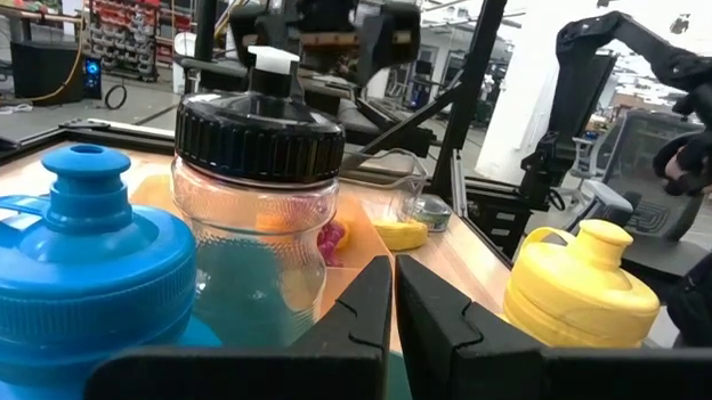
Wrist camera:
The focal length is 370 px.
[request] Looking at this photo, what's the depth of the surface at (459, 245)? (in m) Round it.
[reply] 0.59 metres.
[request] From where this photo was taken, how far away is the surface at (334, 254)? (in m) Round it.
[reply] 0.44 metres.
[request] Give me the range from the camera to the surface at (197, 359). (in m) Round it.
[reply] 0.03 metres.
